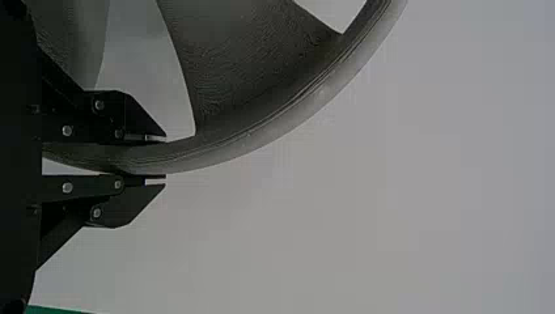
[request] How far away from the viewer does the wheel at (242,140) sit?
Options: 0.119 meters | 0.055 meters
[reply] 0.119 meters
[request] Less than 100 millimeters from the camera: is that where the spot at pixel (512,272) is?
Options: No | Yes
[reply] No
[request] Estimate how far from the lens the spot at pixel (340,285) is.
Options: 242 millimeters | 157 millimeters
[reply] 242 millimeters
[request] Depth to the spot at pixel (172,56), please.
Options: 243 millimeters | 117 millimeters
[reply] 243 millimeters
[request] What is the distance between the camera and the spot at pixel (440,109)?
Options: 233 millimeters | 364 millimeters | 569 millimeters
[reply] 233 millimeters
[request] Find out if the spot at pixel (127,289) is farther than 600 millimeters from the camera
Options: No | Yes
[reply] No
